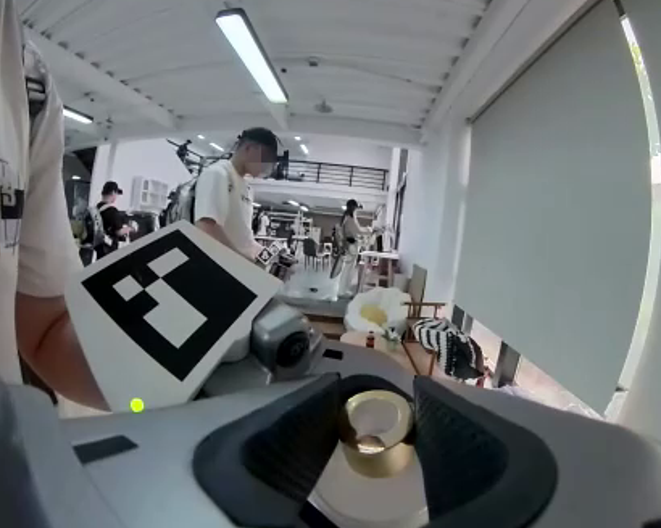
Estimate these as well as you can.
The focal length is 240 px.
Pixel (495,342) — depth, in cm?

Roughly 155.0 centimetres

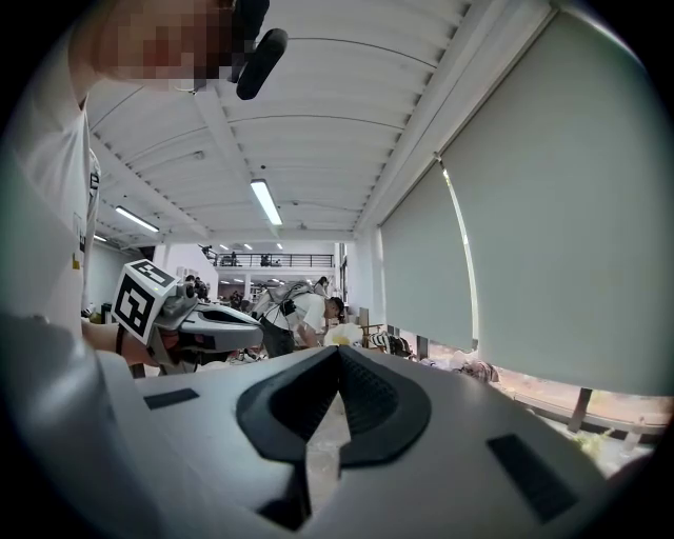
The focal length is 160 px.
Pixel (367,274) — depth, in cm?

Roughly 329.8 centimetres

